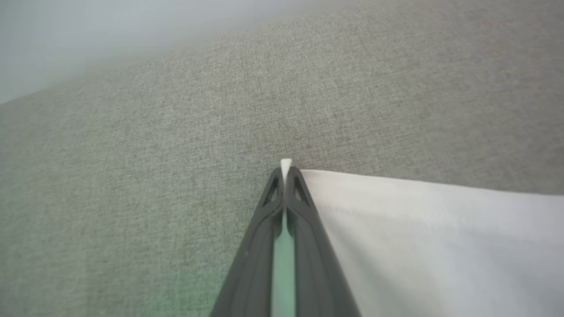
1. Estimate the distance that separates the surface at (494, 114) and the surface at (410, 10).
The distance is about 65 mm.
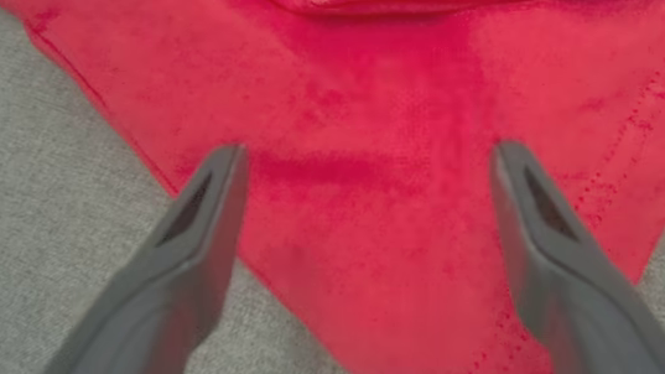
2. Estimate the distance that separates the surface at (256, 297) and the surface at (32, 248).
The distance is about 70 mm.
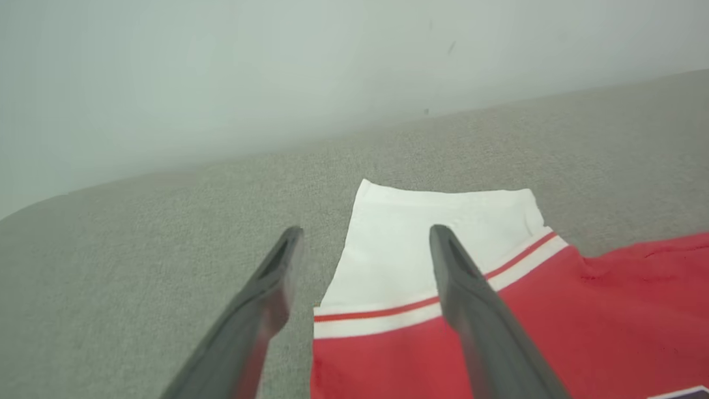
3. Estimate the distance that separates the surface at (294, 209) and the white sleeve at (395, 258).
The distance is about 94 mm.
